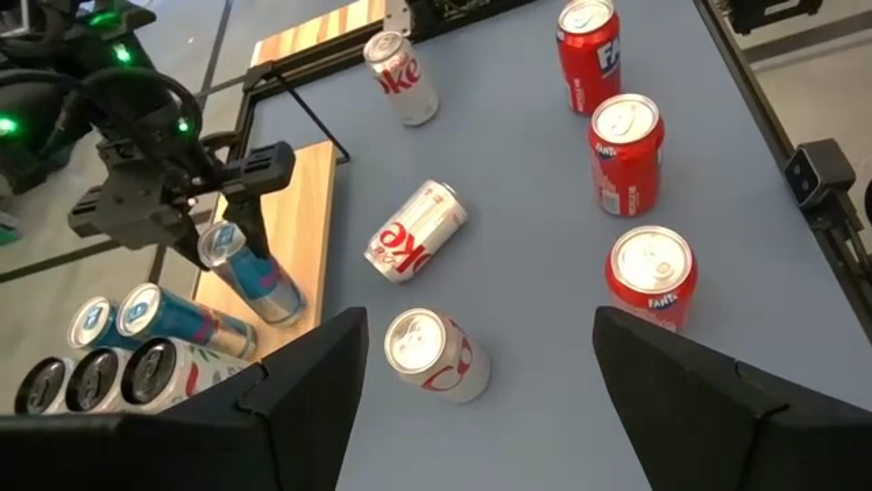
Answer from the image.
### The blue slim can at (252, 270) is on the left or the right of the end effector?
left

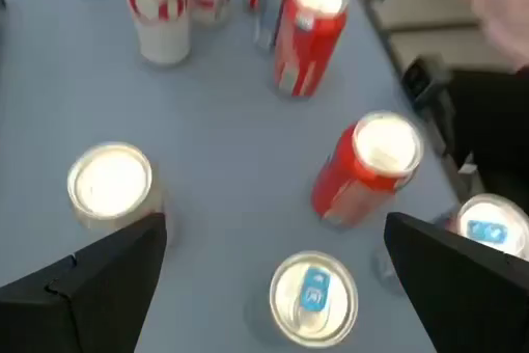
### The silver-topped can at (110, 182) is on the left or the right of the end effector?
left

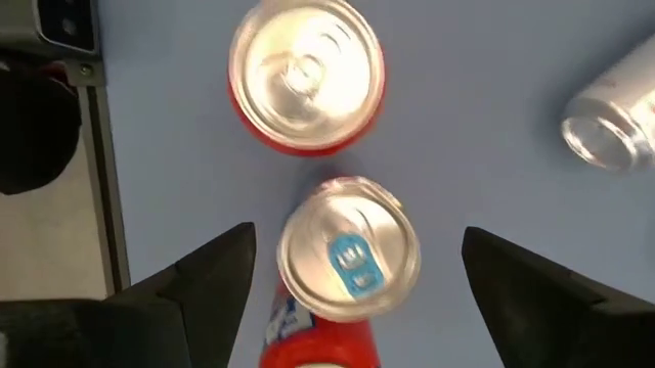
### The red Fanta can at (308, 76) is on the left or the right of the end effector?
left

